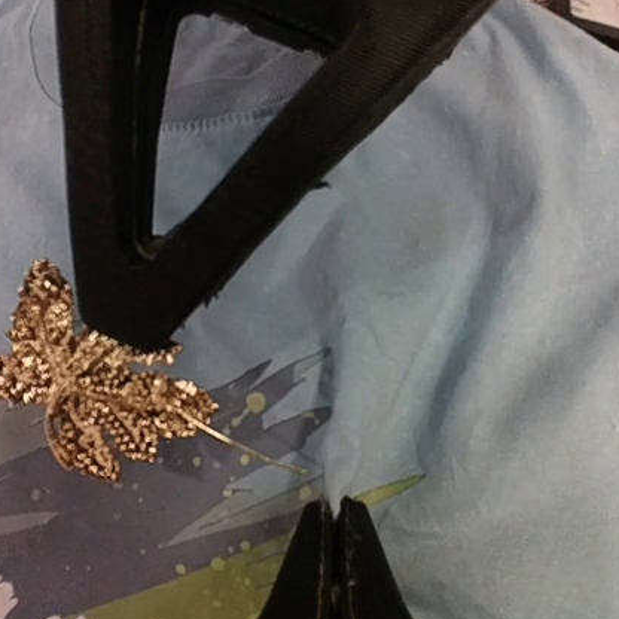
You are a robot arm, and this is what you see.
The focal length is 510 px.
Input: Someone sees this photo directly on a screen. Which half, left or right, should they look at to find the part of the light blue T-shirt located at <527, 337>?
Output: right
Input: If the image gets a direction arrow showing which way the gold glittery brooch located at <110, 408> must move to reach the gripper, does it point left or right?
Output: right
Input: If a crop mistakenly cut the gold glittery brooch located at <110, 408> out of the photo, which half was kept, left or right?
Output: right
